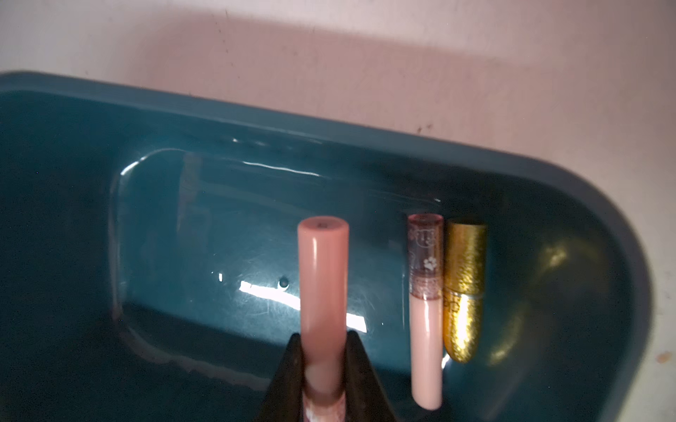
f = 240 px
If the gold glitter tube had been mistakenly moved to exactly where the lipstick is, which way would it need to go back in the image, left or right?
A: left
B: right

B

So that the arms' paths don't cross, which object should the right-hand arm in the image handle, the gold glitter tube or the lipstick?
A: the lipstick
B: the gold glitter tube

B

